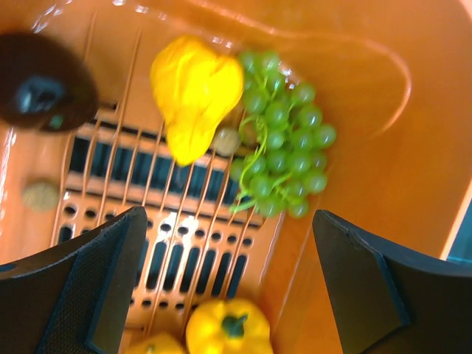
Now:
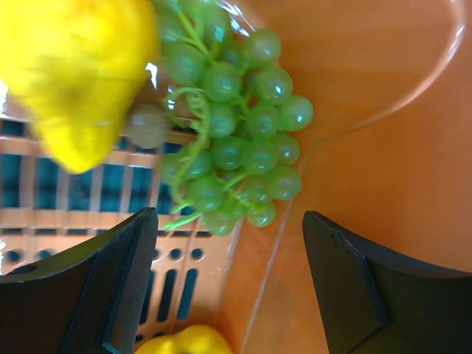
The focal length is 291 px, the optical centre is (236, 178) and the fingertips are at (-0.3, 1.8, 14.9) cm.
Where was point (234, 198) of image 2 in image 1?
[279, 193]
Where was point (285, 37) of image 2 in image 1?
[319, 87]
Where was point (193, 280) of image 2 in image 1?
[242, 265]
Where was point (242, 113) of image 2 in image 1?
[288, 135]
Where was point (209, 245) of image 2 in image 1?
[257, 237]
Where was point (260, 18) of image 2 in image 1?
[303, 76]
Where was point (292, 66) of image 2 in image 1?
[324, 106]
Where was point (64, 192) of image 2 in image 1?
[167, 180]
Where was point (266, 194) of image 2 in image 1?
[302, 188]
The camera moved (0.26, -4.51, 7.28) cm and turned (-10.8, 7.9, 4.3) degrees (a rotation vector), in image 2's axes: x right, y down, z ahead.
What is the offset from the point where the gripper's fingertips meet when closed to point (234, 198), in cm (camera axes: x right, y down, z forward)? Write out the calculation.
Match in image 1: (279, 193)
Lens distortion: small
Without the rotation = (279, 193) rotated by (10.8, -7.9, -4.3) degrees = (238, 136)
Disparity in y = 136 - 198 = -62 px
Pixels from centre = 136 - 178 = -42 px
Depth = (focal length · move down - pixels from centre · move ahead) / disparity = (291 · (-4.51) - (-42) · 7.28) / (-62) = (-1312.41 - (-305.76)) / (-62) = -1006.65 / (-62) = 16.2 cm
Right of the camera = (x - centre x) · depth / focal length = (234 - 236) · 16.2 / 291 = -0.1 cm
Down from the camera = (y - centre y) · depth / focal length = (198 - 178) · 16.2 / 291 = 1.1 cm
Offset = (right, down, depth) - fingertips = (-0.1, 1.1, 16.2) - (-0.3, 1.8, 14.9) = (0.2, -0.7, 1.3) cm
Would the fingertips close on that exact spot? maybe
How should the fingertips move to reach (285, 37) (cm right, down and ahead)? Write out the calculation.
Match in image 1: (319, 87)
Lens distortion: small, but the point shifts too little to triangulate reliably
Depth ≈ 14.9 cm
Right of the camera = (x - centre x) · depth / focal length = (285 - 236) · 14.9 / 291 = 2.5 cm
Down from the camera = (y - centre y) · depth / focal length = (37 - 178) · 14.9 / 291 = -7.2 cm
Offset = (right, down, depth) - fingertips = (2.5, -7.2, 14.9) - (-0.3, 1.8, 14.9) = (2.8, -9.0, 0.0) cm
Would the fingertips close on that exact spot? no
